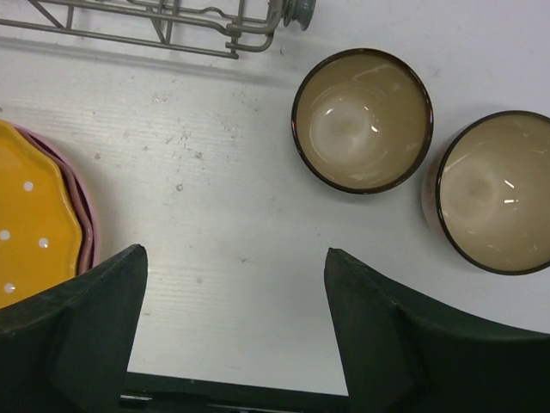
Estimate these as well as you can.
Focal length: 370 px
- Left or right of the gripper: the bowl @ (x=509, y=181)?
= right
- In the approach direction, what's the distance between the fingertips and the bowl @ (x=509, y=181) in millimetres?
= 146
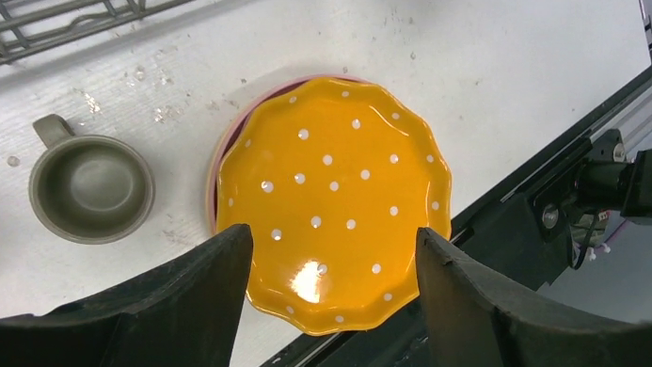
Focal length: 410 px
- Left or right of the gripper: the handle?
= left
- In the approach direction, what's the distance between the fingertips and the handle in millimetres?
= 97
